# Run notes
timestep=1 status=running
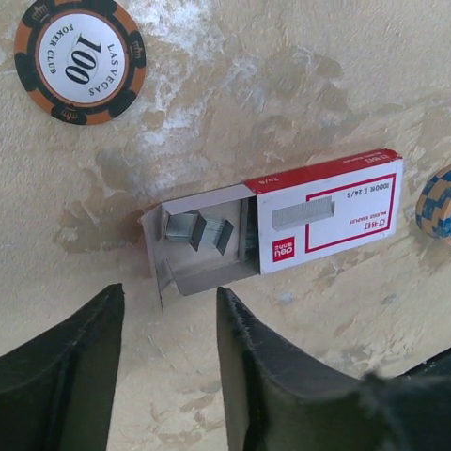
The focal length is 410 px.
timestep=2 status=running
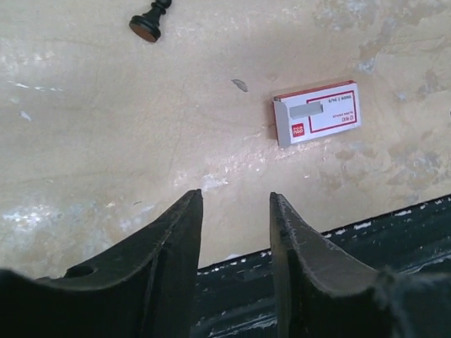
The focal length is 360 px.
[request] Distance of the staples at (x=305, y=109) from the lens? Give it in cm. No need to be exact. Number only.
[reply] 28
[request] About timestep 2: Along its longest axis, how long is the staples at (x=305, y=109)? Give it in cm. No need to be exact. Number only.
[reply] 7
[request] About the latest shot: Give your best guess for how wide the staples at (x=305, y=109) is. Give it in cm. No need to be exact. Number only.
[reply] 4
